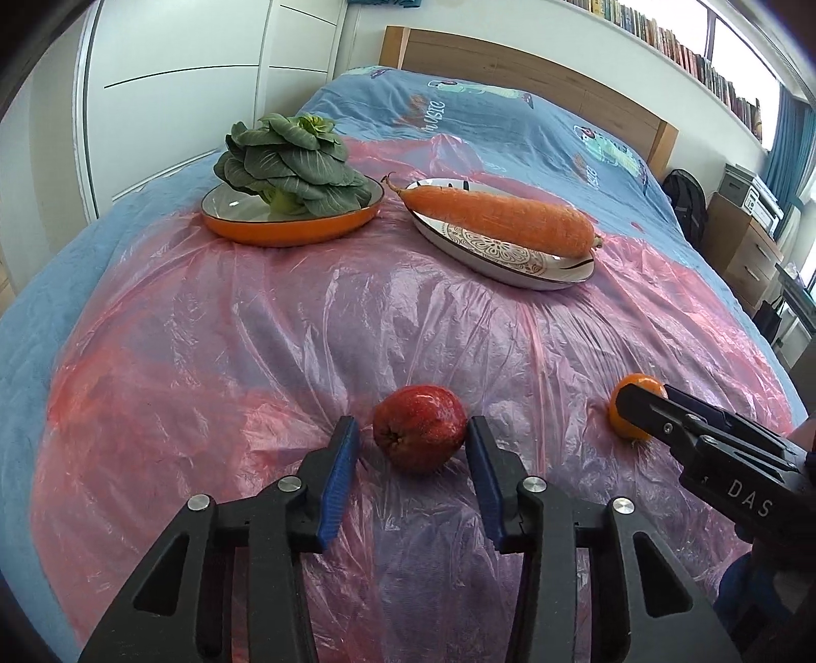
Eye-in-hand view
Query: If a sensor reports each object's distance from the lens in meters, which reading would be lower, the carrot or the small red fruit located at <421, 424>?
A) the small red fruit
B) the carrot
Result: A)
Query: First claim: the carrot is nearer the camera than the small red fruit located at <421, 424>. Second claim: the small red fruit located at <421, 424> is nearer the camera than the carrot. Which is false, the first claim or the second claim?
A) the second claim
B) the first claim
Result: B)
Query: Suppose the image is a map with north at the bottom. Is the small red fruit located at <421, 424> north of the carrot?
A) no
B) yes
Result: B)
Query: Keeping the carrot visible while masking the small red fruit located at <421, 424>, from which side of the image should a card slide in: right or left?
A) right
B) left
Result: B)
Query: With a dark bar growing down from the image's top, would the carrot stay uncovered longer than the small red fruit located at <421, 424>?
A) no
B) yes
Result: A)
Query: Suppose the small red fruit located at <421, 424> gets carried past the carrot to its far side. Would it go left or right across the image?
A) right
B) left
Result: A)
